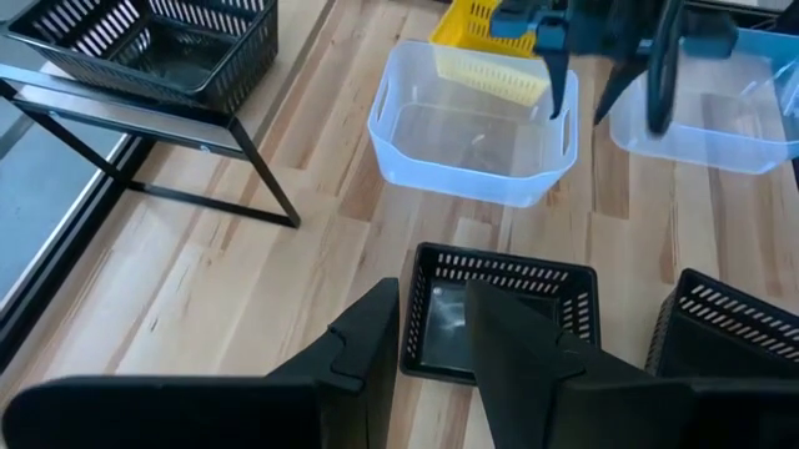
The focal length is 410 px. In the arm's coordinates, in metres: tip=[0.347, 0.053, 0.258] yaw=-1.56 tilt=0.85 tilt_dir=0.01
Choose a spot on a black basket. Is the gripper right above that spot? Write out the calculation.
Black basket: at (184, 51)
Going straight down, the gripper lands at: (415, 402)
Offset right in the picture ≈ -0.193 m
Offset up in the picture ≈ 0.252 m
Picture right, in the arm's axes = (cos(yaw), sin(yaw)) = (cos(-1.56), sin(-1.56)) = (0.011, -1.000)
Picture up, in the arm's axes = (-sin(yaw), cos(yaw)) = (1.000, 0.011)
Move = offset right × picture right + offset up × picture up = -0.193 × (0.011, -1.000) + 0.252 × (1.000, 0.011) = (0.250, 0.196) m
New position = tip + move = (0.347, 0.053) + (0.250, 0.196) = (0.597, 0.249) m
Distance to move = √(0.250² + 0.196²) = 0.318 m
Lined up (within 0.02 m)? 0.318 ≥ 0.02, so no
